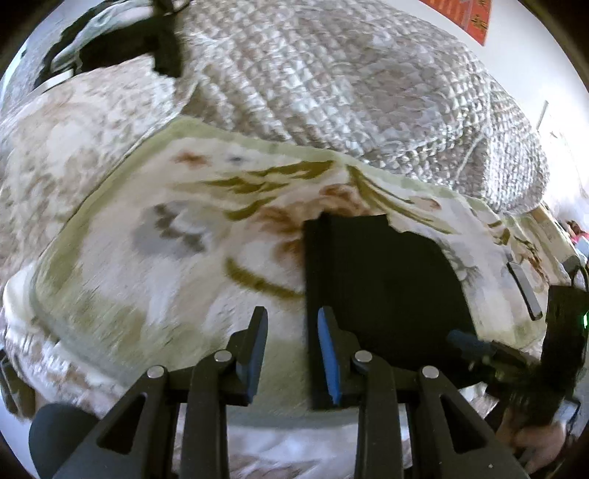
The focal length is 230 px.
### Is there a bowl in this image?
no

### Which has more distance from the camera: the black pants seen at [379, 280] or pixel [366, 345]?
the black pants seen at [379, 280]

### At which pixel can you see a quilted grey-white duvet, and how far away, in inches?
[353, 85], 16.3 in

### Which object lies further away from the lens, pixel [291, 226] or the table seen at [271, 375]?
not in the image

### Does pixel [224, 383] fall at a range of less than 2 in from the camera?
no

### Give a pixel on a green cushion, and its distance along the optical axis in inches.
no green cushion in this image

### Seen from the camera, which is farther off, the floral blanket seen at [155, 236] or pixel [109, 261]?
the floral blanket seen at [155, 236]

